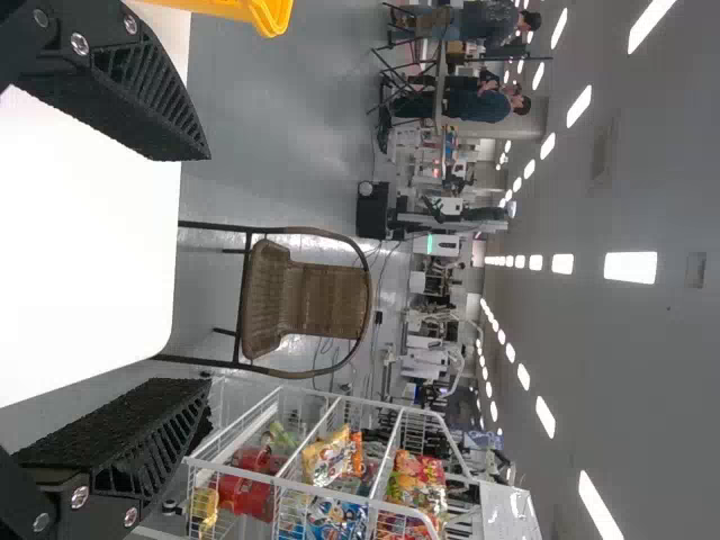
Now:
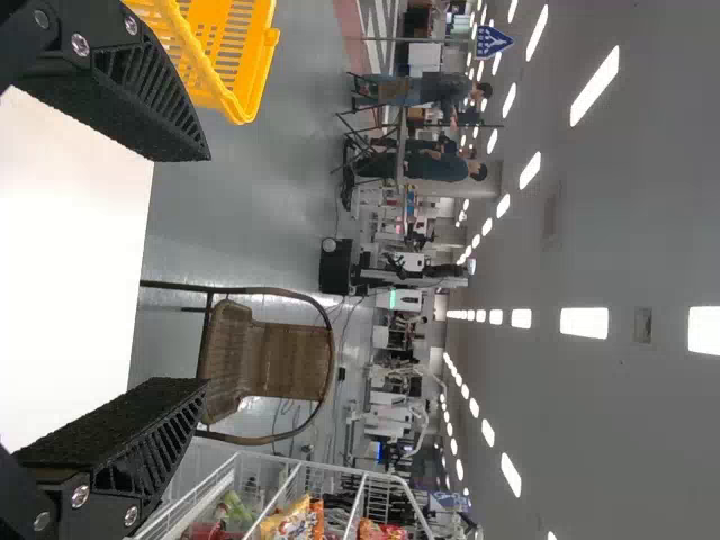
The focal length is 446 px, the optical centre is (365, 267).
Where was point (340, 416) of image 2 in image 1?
[377, 358]
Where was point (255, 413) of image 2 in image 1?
[296, 351]
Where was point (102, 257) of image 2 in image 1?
[141, 184]
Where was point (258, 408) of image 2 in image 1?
[298, 348]
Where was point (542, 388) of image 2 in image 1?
[582, 334]
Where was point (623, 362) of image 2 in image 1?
[670, 308]
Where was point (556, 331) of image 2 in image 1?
[599, 276]
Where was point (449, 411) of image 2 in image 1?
[485, 355]
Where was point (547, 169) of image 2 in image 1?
[597, 105]
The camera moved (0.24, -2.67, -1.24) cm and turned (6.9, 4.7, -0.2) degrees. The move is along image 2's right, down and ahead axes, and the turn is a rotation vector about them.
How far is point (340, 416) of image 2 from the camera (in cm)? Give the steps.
In image 1: (377, 358)
Lens distortion: small
With the camera's turn undone = (377, 358) rotated by (-6.9, -4.7, 0.2) degrees = (340, 416)
Disparity in x = 340 - 340 = 0 px, too small to triangulate
Depth ≈ 666.3 cm
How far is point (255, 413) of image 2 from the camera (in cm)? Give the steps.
In image 1: (296, 351)
Lens distortion: small
With the camera's turn undone = (296, 351) rotated by (-6.9, -4.7, 0.2) degrees = (255, 410)
Disparity in y = 410 - 413 = -3 px, too small to triangulate
Depth ≈ 318.6 cm
